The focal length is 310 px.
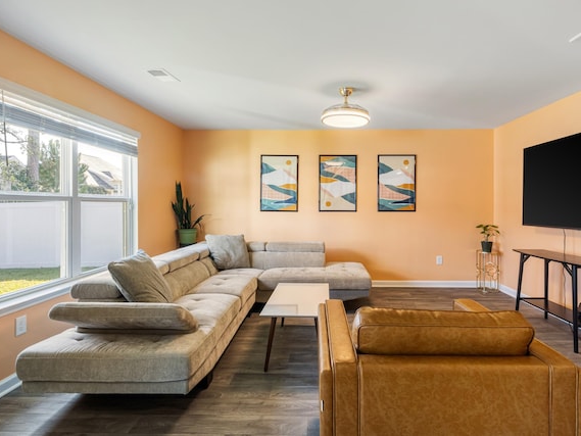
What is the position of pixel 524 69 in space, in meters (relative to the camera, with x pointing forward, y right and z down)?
(2.54, 1.99, -1.26)

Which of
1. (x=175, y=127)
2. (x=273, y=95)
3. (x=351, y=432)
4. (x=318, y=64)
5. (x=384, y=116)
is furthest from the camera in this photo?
(x=175, y=127)

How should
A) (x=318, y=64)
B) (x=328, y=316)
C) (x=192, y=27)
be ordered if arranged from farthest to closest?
(x=318, y=64) → (x=192, y=27) → (x=328, y=316)

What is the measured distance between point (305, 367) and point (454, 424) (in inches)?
55.1

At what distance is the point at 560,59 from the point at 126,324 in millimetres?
3682

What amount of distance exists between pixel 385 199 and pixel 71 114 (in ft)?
12.7

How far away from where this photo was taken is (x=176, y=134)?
469cm

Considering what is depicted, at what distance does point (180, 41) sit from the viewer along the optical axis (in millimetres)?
2239

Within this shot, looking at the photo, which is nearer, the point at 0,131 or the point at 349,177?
the point at 0,131

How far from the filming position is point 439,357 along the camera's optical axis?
46.2 inches

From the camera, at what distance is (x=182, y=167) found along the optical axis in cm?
490

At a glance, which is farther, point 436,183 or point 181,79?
point 436,183

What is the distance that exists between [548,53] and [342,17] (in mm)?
1673

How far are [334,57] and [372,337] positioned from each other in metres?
2.11

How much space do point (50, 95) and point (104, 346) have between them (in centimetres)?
201

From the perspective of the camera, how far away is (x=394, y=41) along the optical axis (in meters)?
2.15

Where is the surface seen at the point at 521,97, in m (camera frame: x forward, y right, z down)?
(3.19, 2.46, -1.28)

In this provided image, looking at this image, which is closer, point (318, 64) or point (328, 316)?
point (328, 316)

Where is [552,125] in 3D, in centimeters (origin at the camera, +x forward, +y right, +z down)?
(334, 295, -104)

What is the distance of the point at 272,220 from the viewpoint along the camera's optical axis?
4.83 metres

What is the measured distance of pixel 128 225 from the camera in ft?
12.1

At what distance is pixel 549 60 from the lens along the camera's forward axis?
237 centimetres

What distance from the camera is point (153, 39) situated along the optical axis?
222 centimetres
